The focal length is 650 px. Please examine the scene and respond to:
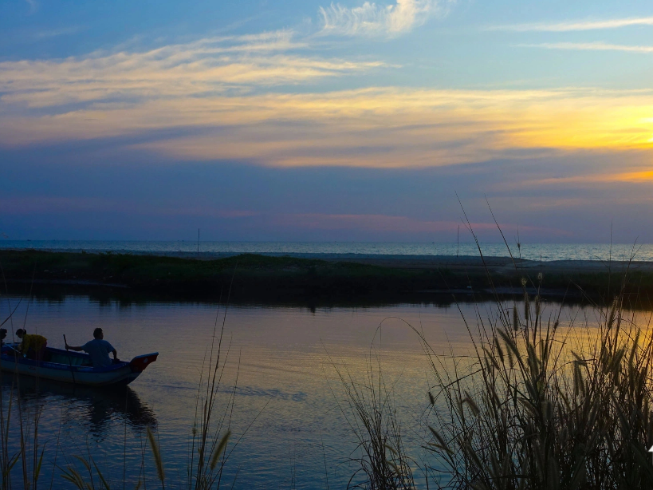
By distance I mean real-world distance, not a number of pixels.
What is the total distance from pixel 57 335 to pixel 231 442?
1131 centimetres

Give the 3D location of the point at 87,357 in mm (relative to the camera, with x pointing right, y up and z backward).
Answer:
(-5363, -2538, -14827)

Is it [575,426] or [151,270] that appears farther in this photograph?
[151,270]

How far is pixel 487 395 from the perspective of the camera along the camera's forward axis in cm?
316

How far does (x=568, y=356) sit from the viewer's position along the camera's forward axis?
8.83 metres

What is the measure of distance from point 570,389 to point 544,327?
9199 millimetres

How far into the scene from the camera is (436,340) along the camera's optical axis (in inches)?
692

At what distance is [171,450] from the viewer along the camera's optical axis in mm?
9467

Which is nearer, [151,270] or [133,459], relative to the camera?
[133,459]

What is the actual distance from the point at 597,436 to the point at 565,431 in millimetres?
223

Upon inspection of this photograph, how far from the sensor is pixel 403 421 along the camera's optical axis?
1021cm

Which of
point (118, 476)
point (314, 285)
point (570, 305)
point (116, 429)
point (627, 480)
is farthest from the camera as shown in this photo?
point (314, 285)

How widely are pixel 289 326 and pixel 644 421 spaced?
18473 mm

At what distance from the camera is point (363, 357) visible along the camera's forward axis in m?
15.6

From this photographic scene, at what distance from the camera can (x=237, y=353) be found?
1609 centimetres

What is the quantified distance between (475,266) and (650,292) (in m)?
21.7

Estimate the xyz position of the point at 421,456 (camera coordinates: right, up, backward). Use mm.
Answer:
(1266, -2824, -8572)

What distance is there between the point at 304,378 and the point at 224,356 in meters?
2.07

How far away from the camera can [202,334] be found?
19174mm

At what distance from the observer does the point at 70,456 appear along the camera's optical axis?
9030mm

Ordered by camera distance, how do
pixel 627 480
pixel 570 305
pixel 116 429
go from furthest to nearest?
pixel 570 305
pixel 116 429
pixel 627 480

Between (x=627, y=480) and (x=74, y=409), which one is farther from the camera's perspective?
(x=74, y=409)

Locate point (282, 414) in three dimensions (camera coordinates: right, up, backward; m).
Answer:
(-0.75, -2.92, -11.19)
